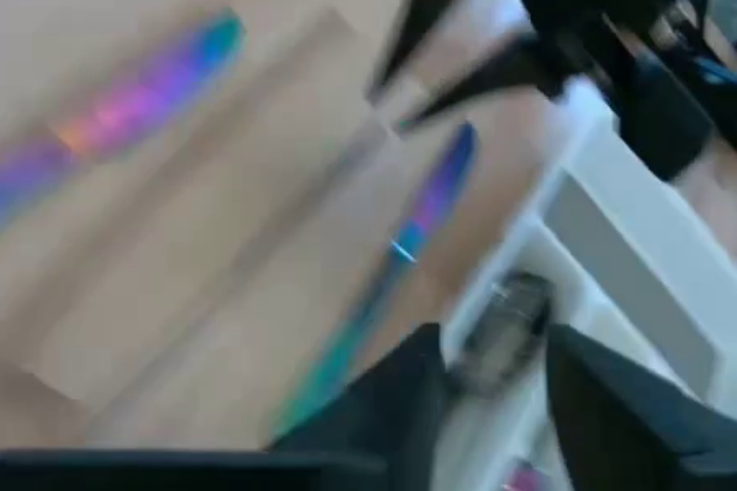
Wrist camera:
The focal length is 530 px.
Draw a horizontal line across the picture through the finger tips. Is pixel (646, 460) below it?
Yes.

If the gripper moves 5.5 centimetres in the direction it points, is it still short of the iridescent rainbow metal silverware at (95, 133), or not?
Yes.

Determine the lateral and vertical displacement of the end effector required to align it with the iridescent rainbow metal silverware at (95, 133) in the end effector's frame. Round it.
6 inches left, 1 inch up.

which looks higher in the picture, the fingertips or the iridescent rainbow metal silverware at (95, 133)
The iridescent rainbow metal silverware at (95, 133) is higher in the picture.

